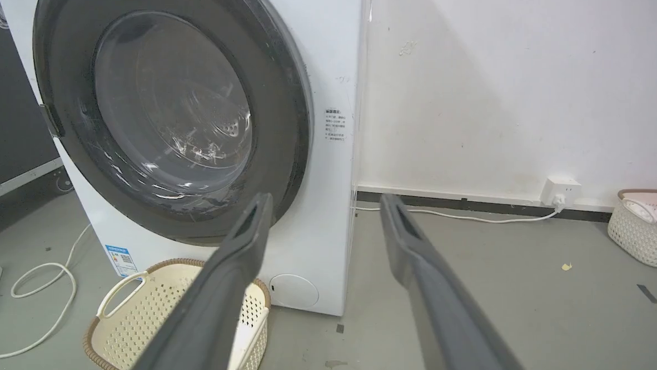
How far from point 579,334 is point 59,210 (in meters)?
1.753

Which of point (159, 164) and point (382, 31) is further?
point (382, 31)

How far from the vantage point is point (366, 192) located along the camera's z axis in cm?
106.4

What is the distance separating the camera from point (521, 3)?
2.365 ft

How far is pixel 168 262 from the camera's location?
1.926 ft

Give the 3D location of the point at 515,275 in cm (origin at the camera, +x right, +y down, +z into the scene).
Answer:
(52.8, 25.5, 77.1)

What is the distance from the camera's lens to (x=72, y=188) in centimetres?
116.7

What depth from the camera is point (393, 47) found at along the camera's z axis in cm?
82.1

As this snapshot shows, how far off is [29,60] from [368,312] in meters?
0.861

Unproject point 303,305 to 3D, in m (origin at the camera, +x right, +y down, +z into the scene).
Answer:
(-0.057, 0.276, 0.621)

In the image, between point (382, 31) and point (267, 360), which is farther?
point (382, 31)

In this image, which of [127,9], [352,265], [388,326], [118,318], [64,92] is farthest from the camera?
[352,265]

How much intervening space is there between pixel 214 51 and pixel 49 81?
0.990ft

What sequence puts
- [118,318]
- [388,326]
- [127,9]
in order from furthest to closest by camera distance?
1. [388,326]
2. [118,318]
3. [127,9]

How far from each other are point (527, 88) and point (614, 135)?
0.334 metres

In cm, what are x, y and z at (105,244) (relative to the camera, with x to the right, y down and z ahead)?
(-55.4, 14.8, 64.2)

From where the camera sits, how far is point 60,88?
0.428 m

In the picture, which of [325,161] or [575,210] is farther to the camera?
[575,210]

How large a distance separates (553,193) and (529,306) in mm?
459

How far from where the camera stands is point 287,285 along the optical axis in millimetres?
595

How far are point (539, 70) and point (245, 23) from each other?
34.17 inches

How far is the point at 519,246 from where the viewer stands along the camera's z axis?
87.1 cm

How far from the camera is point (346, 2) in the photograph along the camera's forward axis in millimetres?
333
